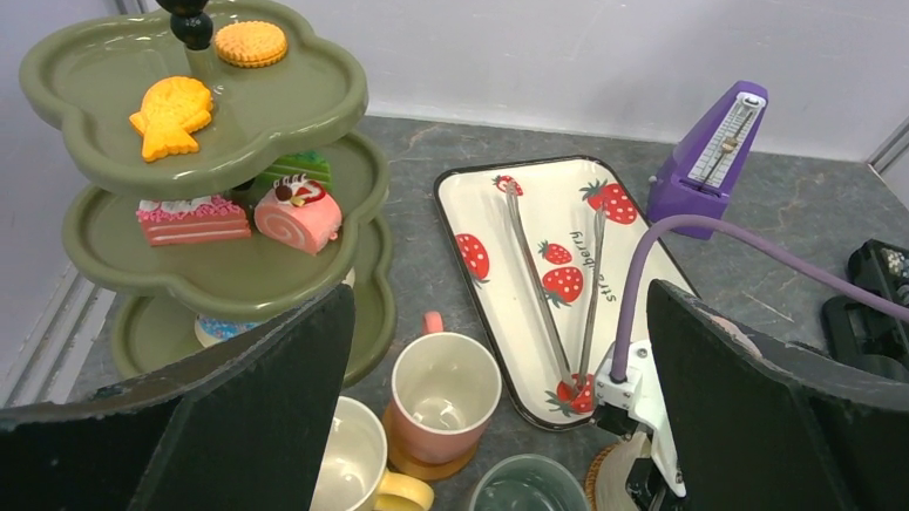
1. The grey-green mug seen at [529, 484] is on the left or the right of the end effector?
Right
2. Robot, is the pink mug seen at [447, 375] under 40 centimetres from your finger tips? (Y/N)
Y
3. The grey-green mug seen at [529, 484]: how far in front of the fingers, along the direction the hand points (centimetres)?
Approx. 2.1 centimetres
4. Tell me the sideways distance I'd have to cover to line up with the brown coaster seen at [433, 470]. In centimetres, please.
5.9 centimetres left
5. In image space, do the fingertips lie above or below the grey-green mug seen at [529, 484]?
Above
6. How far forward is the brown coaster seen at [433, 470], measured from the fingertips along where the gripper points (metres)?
Approx. 0.035 metres
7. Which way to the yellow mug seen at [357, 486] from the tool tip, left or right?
Left
